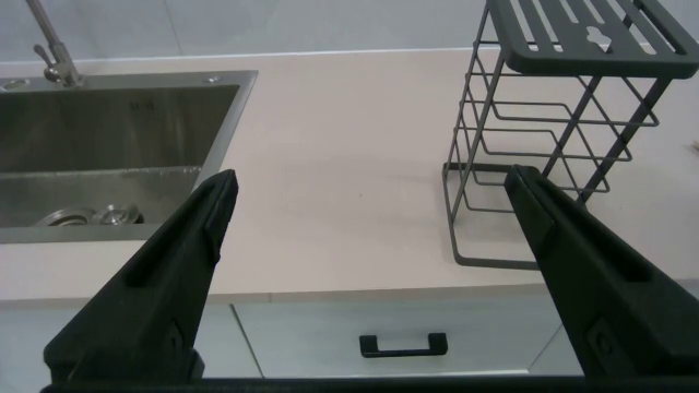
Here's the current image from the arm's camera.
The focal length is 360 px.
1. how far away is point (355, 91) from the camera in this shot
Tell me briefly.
Roughly 59.6 cm from the viewpoint.
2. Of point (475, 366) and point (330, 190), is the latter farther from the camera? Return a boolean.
False
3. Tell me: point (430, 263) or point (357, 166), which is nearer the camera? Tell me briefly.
Pretty sure it's point (430, 263).
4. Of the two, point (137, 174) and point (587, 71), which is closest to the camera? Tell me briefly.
Point (587, 71), I think.
